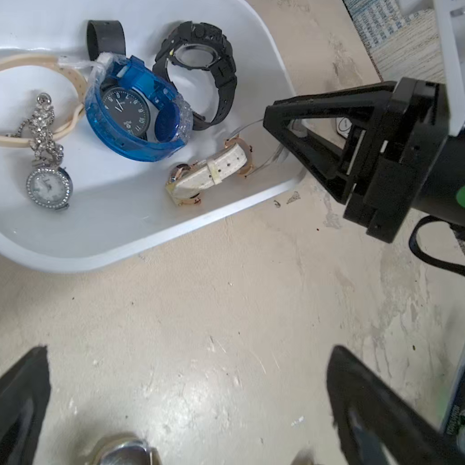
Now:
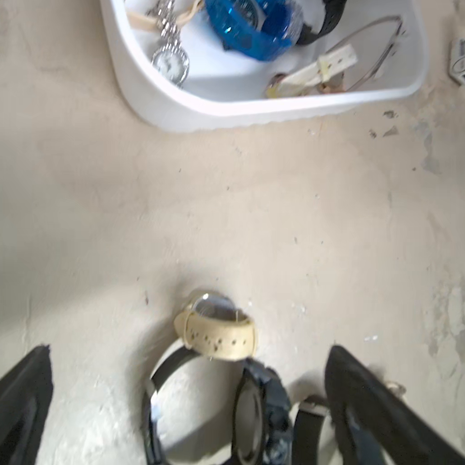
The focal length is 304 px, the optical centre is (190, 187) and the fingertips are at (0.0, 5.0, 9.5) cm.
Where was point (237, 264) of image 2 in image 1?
[148, 390]
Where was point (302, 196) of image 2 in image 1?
[215, 288]
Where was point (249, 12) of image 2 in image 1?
[141, 108]
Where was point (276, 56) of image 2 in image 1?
[170, 154]
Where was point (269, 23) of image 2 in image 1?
[160, 120]
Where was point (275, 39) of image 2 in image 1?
[164, 143]
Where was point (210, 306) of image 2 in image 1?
[119, 456]
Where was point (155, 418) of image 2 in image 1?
out of view
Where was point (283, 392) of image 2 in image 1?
out of view
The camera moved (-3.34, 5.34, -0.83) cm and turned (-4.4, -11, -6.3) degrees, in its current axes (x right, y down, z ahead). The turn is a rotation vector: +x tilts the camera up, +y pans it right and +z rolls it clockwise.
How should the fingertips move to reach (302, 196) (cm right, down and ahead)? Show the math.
Same point in image 1: (215, 288)
Lens distortion: small, but non-square pixels can throw off triangulation
Depth ~ 24.5 cm
Right of the camera = (x - centre x) * depth / focal length = (302 - 190) * 24.5 / 304 = 9.0 cm
Down from the camera = (y - centre y) * depth / focal length = (196 - 187) * 24.5 / 304 = 0.7 cm
Offset = (right, down, depth) - fingertips = (9.0, 0.7, 24.5) - (0.0, 5.0, 9.5) = (9.0, -4.3, 15.0) cm
Between the fingers? no
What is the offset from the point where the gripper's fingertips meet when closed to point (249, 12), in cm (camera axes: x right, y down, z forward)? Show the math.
Same point in image 1: (141, 108)
Lens distortion: small, but non-square pixels can throw off triangulation
Depth ~ 24.2 cm
Right of the camera ~ 4.8 cm
Down from the camera ~ -13.1 cm
Offset = (right, down, depth) - fingertips = (4.8, -13.1, 24.2) - (0.0, 5.0, 9.5) = (4.8, -18.1, 14.7) cm
Between the fingers? no
